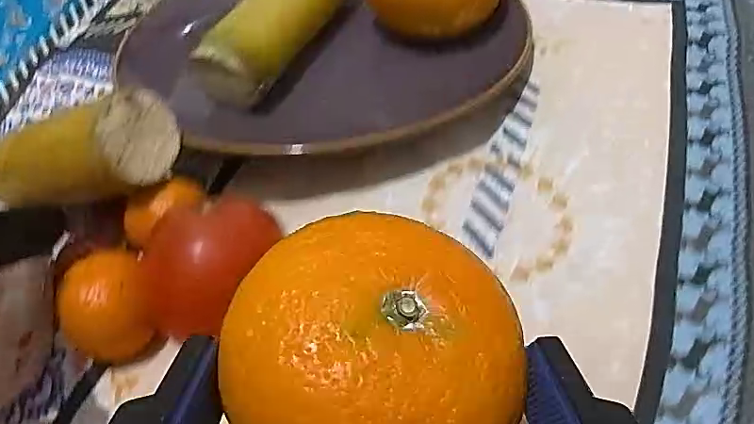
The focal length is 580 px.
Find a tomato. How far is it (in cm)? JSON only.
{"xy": [200, 251], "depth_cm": 15.8}
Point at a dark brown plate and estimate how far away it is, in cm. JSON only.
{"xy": [357, 89], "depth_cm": 24.5}
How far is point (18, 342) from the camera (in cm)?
17.0
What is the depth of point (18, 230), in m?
0.157
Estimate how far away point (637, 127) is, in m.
0.214
